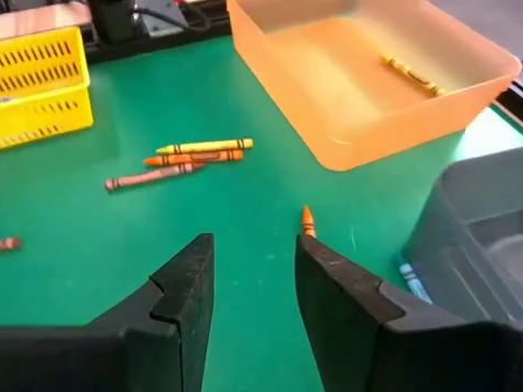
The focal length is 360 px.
(1) I want to know the distance between the gripper fingertips and the yellow crayon @ (243, 143).
A) 439 mm
B) 241 mm
Solution: B
(2) Project the fingertip-to-brown crayon @ (10, 243) vector onto the approach axis: how long is it?
A) 156 mm
B) 329 mm
Solution: A
(3) Tell me the sideways distance I'd have to cover to line up with the brown crayon @ (10, 243).
A) 187 mm to the right
B) 187 mm to the left
Solution: B
